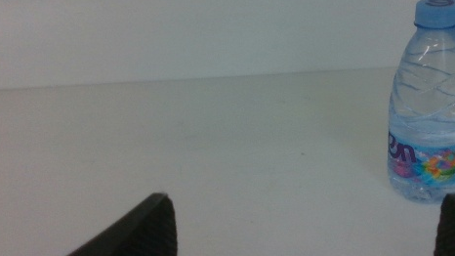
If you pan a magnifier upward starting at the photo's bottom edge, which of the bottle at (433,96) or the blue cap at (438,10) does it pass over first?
The bottle.
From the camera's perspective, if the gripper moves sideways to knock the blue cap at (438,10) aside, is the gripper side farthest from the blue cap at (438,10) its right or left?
Left.
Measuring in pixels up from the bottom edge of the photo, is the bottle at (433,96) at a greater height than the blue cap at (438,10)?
No.
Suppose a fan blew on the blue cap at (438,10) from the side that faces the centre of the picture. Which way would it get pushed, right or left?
Right.
